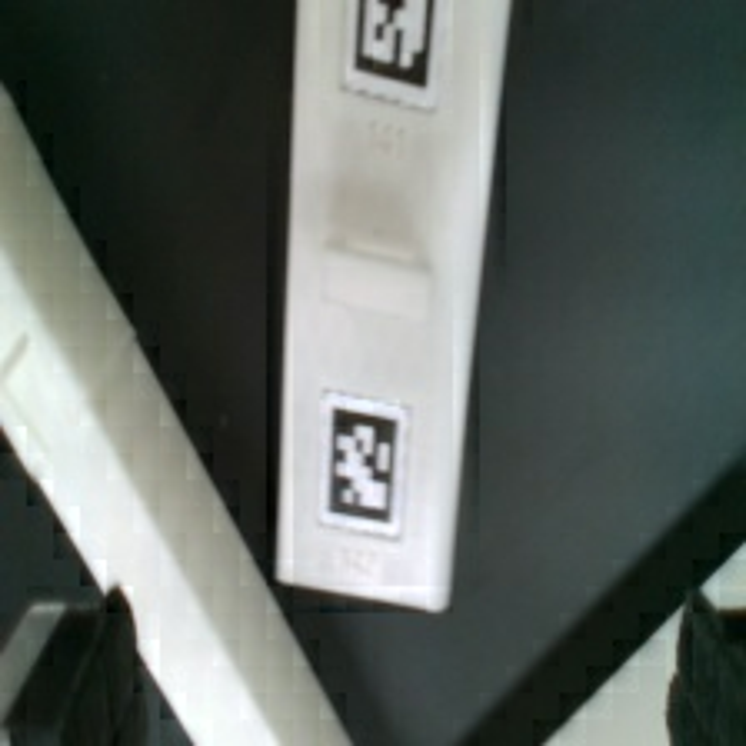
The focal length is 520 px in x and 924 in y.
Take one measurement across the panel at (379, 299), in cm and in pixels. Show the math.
Physical size ≈ 5.4 cm
Opposite edges: (287, 293), (476, 307)
Apparent size = √((476 − 287)² + (307 − 293)²) = 190 px
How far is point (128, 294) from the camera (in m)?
0.161
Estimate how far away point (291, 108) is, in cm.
15.1
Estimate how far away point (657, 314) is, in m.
0.163
